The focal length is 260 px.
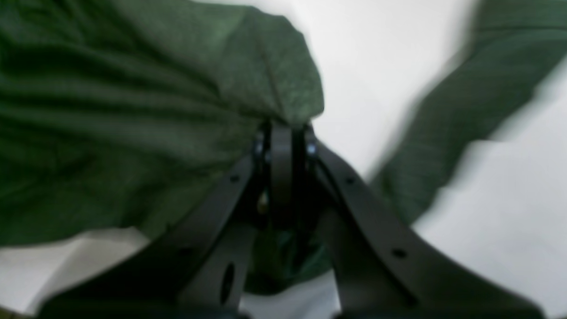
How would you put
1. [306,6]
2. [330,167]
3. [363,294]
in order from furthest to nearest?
[306,6]
[330,167]
[363,294]

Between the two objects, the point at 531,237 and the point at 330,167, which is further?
the point at 531,237

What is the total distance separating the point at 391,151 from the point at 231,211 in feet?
0.499

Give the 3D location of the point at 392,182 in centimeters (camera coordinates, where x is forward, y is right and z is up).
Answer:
(18.5, 7.9, -1.7)

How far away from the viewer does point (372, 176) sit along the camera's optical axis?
0.191 m

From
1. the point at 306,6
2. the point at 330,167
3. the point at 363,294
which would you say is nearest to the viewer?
the point at 363,294

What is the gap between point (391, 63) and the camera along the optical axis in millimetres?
170

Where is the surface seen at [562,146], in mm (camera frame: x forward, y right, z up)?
(191, 217, 10)

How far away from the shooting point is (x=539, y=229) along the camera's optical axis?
21.5 centimetres

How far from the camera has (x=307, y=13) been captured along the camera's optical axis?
0.537ft

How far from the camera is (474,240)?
0.217 metres

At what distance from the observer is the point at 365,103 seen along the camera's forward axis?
18.0 cm

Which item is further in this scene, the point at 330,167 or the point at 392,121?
the point at 392,121

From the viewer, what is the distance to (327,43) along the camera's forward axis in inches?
6.63

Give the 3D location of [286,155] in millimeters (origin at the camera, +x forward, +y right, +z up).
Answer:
(94, 1, 1)

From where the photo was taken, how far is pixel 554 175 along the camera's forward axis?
0.199 m

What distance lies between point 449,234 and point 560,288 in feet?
0.458

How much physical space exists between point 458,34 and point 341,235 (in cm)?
17.3

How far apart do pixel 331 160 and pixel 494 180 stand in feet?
0.619

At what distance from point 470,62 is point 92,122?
0.247m

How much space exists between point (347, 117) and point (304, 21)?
0.069 metres

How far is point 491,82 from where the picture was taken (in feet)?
0.535

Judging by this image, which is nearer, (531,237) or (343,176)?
(343,176)
